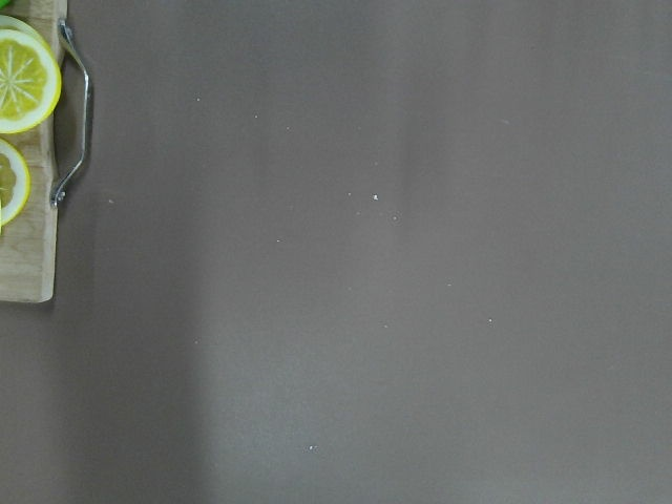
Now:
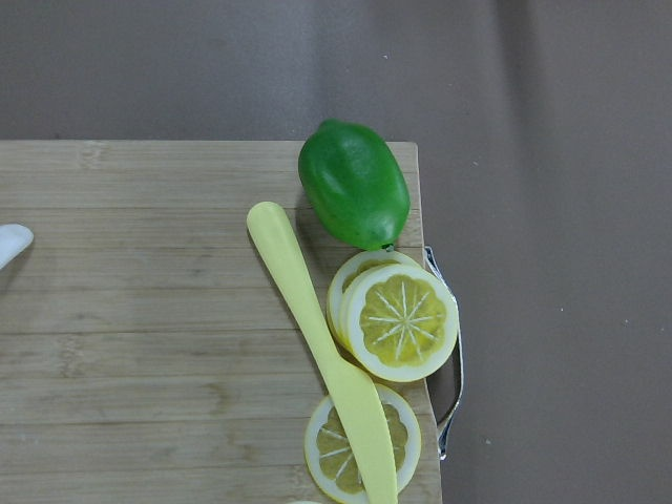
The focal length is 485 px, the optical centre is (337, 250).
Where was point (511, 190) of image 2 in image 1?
out of view
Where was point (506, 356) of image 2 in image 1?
[137, 133]
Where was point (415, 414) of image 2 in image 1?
[27, 165]
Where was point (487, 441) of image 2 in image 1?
[108, 200]
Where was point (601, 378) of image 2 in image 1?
[220, 162]
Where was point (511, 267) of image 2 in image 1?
[156, 55]
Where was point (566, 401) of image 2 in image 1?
[185, 177]
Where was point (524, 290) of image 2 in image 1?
[164, 78]
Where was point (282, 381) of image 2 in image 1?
out of view
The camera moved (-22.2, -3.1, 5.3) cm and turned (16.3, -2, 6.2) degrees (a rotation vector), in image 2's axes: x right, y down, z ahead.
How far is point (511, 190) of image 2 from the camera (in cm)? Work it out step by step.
Same point in image 1: out of view, so can't triangulate
Depth by eye ≈ 30.5 cm
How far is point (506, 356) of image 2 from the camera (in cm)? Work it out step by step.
Same point in image 1: (137, 133)
Lens distortion: small
With the camera's turn undone = (137, 133) rotated by (-16.3, 2, -6.2) degrees = (157, 294)
Shift in x = 157 - 506 = -349 px
Pixels from centre = 157 - 337 = -180 px
Depth = (focal length × move right - pixels from centre × move ahead) / shift = (485 × (-22.2) - (-180) × 5.3) / (-349) = (-10767 - (-954)) / (-349) = -9813 / (-349) = 28.1 cm
